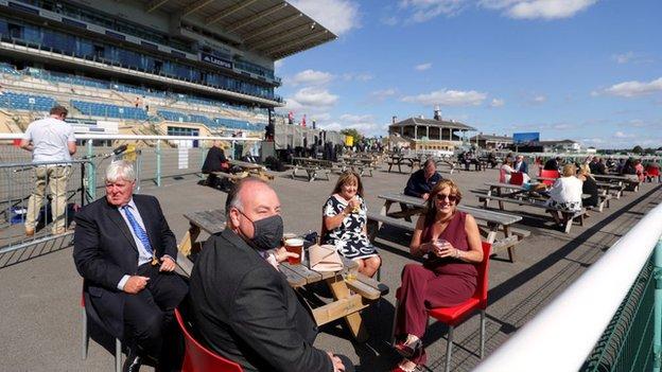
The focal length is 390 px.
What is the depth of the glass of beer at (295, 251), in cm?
309.9
